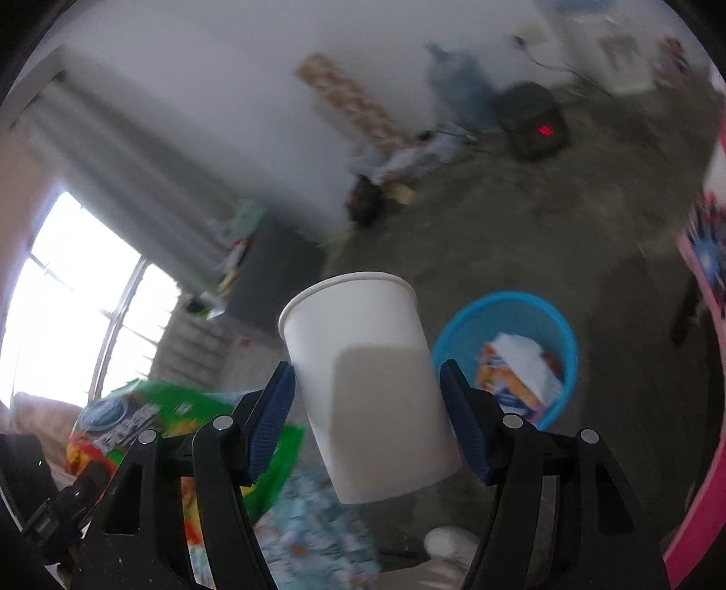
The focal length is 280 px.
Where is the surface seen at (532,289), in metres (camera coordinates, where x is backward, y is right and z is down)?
(-0.596, 0.394, -0.022)

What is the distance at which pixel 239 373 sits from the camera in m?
1.735

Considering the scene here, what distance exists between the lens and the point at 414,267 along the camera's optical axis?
37.60 inches

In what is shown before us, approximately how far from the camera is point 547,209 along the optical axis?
2.127ft

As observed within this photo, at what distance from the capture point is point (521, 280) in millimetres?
631

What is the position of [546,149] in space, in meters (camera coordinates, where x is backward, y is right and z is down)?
(-0.690, 0.580, -0.495)

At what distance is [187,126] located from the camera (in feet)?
3.078

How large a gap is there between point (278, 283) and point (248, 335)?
0.315m

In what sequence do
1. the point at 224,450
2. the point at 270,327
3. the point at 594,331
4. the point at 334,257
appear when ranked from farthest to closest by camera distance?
the point at 334,257 > the point at 270,327 > the point at 594,331 > the point at 224,450

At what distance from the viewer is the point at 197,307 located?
1.683 m

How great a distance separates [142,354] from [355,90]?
245.0cm

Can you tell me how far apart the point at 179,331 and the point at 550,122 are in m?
2.743

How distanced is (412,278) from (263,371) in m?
1.019

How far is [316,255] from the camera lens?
1445 millimetres

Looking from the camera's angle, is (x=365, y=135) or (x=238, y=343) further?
(x=238, y=343)

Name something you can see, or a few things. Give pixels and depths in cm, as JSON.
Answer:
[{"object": "blue bin", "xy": [558, 326], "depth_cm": 32.3}, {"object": "paper cup", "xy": [363, 377], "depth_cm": 9.5}]

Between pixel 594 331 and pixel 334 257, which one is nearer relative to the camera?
pixel 594 331

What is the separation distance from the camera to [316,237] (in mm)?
1509
